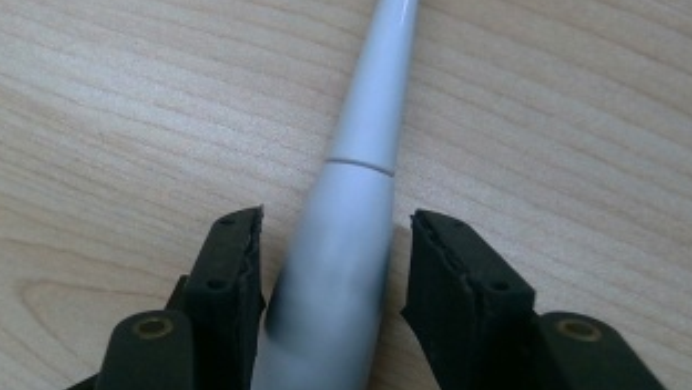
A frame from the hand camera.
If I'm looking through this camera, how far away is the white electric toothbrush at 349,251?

I'd estimate 0.087 m.

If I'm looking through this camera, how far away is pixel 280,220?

I'd estimate 0.118 m.

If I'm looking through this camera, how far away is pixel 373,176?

I'd estimate 0.092 m.

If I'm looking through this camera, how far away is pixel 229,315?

I'd estimate 0.068 m.

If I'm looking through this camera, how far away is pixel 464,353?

I'd estimate 0.074 m.

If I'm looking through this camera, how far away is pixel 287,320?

I'd estimate 0.086 m.

